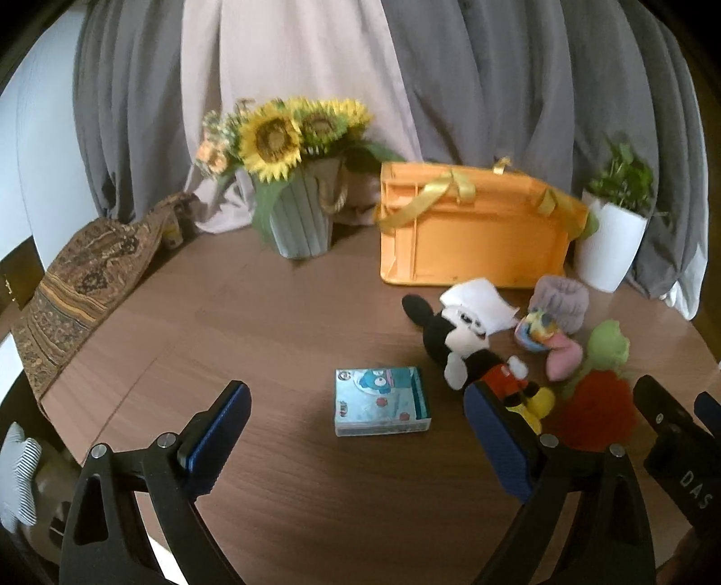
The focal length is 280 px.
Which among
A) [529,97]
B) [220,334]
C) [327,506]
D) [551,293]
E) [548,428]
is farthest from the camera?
[529,97]

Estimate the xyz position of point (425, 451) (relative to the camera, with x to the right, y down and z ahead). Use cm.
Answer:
(5.1, 11.0, 18.5)

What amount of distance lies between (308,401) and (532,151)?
0.531 metres

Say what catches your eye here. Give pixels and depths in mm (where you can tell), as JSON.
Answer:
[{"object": "Mickey plush", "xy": [469, 351], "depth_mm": 210}, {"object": "orange crate", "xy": [473, 234], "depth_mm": 313}, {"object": "blue tissue pack", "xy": [381, 401], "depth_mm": 193}, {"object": "sunflower vase", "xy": [298, 216], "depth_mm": 395}, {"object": "patterned cloth", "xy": [77, 279]}]

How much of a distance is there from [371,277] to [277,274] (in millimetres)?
145

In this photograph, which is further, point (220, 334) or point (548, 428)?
point (220, 334)

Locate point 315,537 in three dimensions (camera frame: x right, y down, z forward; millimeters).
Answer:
(-28, 152, 134)

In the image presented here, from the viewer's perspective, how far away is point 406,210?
11.46 inches

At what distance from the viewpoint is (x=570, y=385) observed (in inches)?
8.25

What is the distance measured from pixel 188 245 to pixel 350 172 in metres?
0.410

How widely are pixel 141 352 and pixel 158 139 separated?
0.567 meters

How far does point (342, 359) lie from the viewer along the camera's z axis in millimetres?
267

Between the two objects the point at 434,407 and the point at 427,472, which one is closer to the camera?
the point at 427,472

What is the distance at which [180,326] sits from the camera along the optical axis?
318mm

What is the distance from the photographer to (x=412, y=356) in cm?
26.6

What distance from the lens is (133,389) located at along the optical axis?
0.749 feet

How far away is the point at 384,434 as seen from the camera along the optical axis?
19.3cm

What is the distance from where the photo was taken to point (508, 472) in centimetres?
6.4
